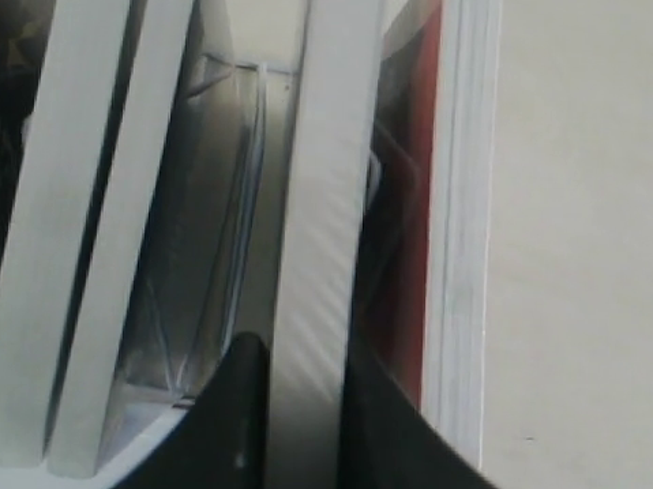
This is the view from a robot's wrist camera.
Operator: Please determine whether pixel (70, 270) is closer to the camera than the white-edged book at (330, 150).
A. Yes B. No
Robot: B. No
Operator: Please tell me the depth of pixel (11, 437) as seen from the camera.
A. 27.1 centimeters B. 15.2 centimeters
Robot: B. 15.2 centimeters
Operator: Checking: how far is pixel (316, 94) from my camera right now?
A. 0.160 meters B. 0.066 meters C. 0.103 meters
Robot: C. 0.103 meters
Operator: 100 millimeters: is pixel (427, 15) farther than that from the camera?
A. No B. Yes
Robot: B. Yes
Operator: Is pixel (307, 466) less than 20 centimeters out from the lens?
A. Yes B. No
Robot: A. Yes
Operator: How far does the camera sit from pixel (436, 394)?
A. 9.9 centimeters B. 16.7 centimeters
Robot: B. 16.7 centimeters
